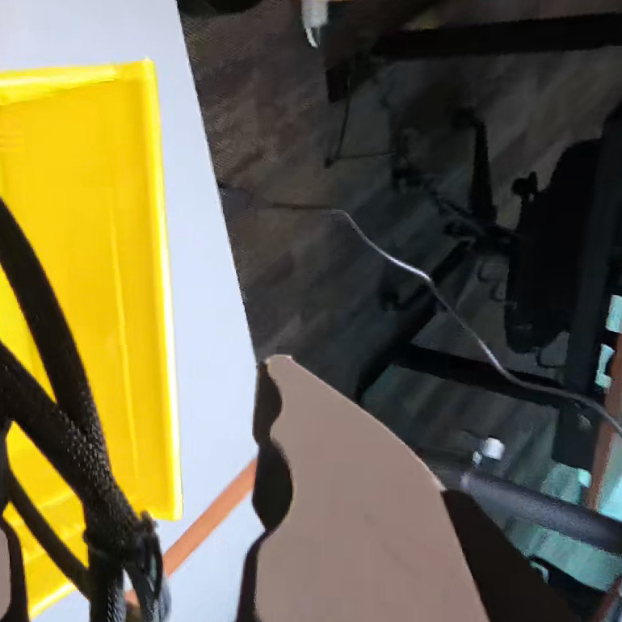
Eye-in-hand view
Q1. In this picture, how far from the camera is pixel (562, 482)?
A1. The camera is 213.1 inches from pixel (562, 482).

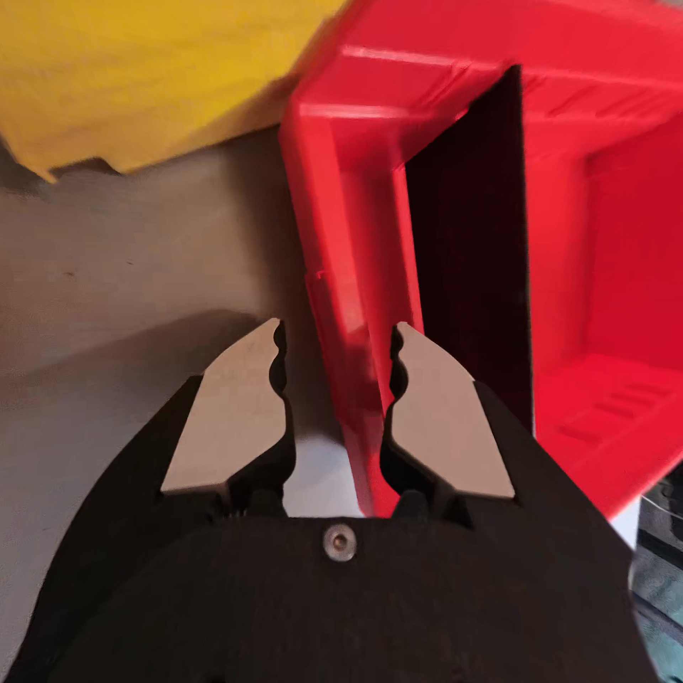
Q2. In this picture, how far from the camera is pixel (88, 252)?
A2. The camera is 5.0 inches from pixel (88, 252).

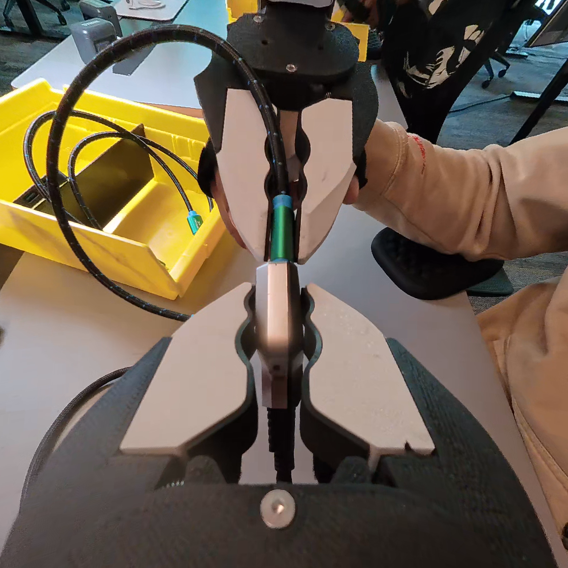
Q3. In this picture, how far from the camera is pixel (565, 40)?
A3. The camera is 26.3 inches from pixel (565, 40).

